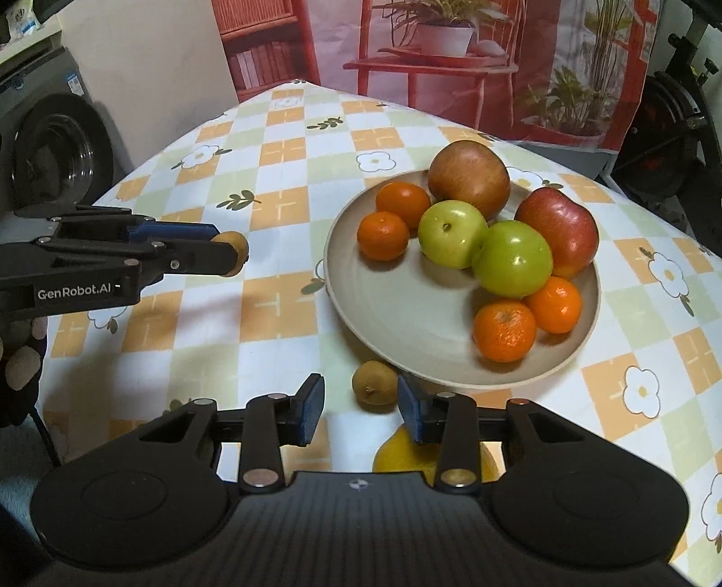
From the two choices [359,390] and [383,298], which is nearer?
[359,390]

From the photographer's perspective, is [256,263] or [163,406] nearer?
[163,406]

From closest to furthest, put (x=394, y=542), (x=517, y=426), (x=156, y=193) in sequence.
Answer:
(x=394, y=542) → (x=517, y=426) → (x=156, y=193)

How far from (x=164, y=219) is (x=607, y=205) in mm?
475

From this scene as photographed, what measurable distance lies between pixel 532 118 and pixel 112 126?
1.453 meters

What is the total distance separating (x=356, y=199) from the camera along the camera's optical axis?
25.3 cm

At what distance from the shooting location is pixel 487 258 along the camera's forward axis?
179 millimetres

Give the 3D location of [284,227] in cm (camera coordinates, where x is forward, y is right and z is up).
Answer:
(28.1, -6.4, 6.0)

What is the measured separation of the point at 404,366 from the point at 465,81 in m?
0.838

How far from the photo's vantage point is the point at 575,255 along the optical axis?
7.11 inches

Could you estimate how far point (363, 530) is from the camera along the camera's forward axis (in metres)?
0.043

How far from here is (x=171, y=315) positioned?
9.33 inches

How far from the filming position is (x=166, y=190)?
1.133 feet

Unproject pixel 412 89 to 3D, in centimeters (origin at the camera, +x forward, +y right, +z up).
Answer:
(73.3, 13.7, 52.9)

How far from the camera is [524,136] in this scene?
0.845 metres

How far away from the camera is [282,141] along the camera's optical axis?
0.378 metres

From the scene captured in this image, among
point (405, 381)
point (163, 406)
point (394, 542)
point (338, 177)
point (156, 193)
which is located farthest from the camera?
point (156, 193)

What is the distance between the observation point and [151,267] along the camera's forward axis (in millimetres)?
131

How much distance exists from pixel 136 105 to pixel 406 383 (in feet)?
4.355

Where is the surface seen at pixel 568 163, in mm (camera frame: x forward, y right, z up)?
(916, 710, 453)

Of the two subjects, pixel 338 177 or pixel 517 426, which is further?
pixel 338 177

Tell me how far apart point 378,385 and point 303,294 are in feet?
0.334

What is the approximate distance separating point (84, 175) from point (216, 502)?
1.263 meters
